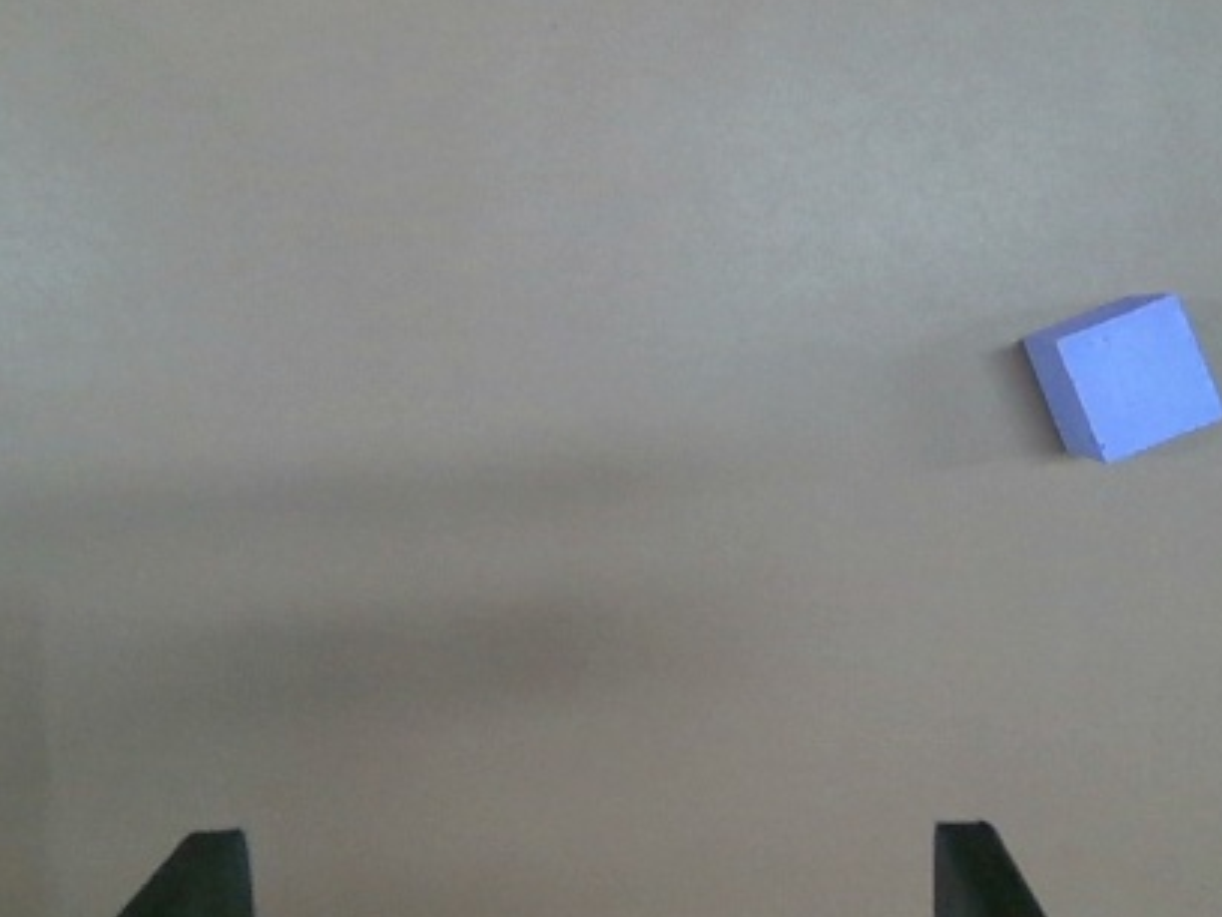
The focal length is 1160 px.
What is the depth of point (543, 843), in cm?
61.4
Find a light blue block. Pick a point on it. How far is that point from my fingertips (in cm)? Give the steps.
Where the fingertips would meet: at (599, 840), depth ≈ 16.4 cm
Light blue block: at (1124, 376), depth ≈ 51.7 cm
Forward = object depth − fingertip depth = 51.7 − 16.4 = 35.3 cm
Right of the fingertips ≈ 21.1 cm
Down from the fingertips ≈ -7.9 cm
Straight-line distance = √(forward² + right² + down²) = √(35.3² + 21.1² + (-7.9)²) = 41.9 cm
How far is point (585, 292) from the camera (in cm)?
58.2
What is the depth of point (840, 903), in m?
0.610
